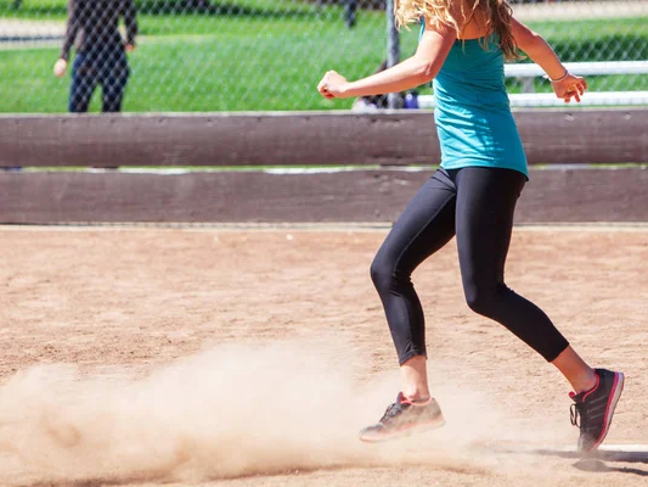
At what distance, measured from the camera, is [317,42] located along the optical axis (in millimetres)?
23816

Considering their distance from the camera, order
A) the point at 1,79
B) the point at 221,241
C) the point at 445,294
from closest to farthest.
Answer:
the point at 445,294
the point at 221,241
the point at 1,79

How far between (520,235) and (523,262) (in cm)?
186

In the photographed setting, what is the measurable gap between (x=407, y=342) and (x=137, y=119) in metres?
10.4

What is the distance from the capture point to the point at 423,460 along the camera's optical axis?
23.4ft

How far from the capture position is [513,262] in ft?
47.7

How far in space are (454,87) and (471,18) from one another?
1.14 feet

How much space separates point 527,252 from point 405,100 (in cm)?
337

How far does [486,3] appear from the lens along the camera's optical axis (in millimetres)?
6741

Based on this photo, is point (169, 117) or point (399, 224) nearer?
point (399, 224)

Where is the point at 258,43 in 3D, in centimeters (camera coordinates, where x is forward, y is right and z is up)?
(2416, -77, 235)

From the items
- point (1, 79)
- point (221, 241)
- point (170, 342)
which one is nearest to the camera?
point (170, 342)

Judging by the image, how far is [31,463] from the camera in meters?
7.16

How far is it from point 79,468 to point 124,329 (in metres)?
4.15

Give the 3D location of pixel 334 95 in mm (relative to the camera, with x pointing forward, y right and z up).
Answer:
(6866, 37, 493)

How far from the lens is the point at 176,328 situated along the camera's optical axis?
36.8ft

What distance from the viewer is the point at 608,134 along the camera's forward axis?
53.7ft

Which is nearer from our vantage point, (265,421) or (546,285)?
(265,421)

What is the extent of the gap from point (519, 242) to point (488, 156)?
29.6 ft

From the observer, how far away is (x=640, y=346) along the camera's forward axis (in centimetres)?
1008

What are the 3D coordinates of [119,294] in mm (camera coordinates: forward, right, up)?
(12968, -1288, -318)

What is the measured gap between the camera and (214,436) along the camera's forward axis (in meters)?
7.50
